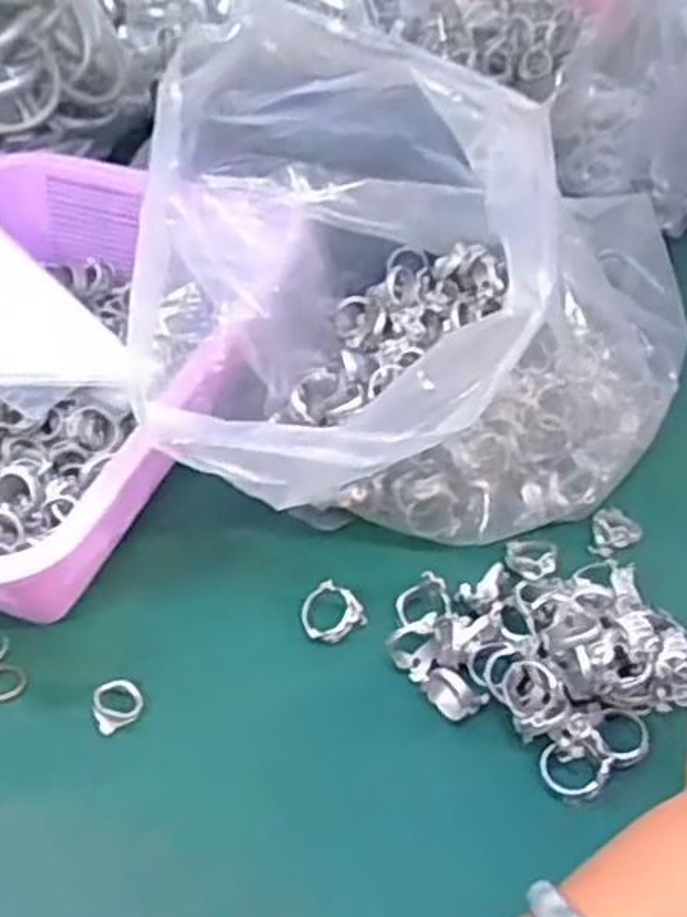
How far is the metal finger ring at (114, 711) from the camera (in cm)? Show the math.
Edges: (113, 679), (113, 734)
Physical size ≈ 2.5 cm
Apparent size = 734 − 679 = 55 px
Focal length ≈ 930 px
Distance = focal length × physical size ÷ apparent size = 930 × 2.5 ÷ 55 = 42.3 cm
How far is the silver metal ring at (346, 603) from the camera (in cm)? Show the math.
Edges: (303, 631), (355, 595)
Physical size ≈ 3.0 cm
Apparent size = √((355 − 303)² + (631 − 595)²) = 63 px
Distance = focal length × physical size ÷ apparent size = 930 × 3.0 ÷ 63 = 44.3 cm
